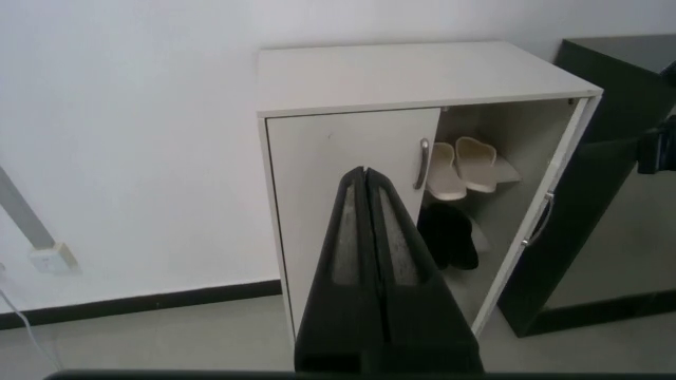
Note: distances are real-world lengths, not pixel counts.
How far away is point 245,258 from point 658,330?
138.8 centimetres

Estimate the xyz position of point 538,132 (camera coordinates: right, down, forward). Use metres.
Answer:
(0.389, -0.121, 0.662)

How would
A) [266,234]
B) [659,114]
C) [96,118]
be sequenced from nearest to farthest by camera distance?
[659,114] → [96,118] → [266,234]

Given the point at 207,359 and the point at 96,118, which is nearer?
the point at 96,118

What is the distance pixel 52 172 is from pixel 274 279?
2.107 feet

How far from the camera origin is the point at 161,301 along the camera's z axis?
42.56 inches

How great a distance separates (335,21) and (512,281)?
88.3 centimetres

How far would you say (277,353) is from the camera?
102.7cm

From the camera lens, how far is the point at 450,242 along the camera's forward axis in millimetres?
854

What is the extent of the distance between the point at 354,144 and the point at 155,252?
745mm

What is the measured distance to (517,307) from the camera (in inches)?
40.95

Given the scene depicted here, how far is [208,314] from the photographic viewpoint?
110.2 cm

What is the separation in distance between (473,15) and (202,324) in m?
1.116

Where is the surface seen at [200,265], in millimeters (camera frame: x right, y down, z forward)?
(-408, 210, 1027)

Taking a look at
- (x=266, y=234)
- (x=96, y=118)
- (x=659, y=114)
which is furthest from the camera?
(x=266, y=234)

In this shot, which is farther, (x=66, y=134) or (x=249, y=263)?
(x=249, y=263)

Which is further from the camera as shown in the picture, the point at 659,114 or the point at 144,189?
the point at 144,189

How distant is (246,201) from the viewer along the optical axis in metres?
0.911

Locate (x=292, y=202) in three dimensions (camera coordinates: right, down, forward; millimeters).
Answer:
(-71, 11, 545)

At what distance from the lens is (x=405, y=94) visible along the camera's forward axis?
500 millimetres

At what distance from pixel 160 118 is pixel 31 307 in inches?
30.51

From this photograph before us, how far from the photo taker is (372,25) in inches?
27.49

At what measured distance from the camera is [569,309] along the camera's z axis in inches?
40.76
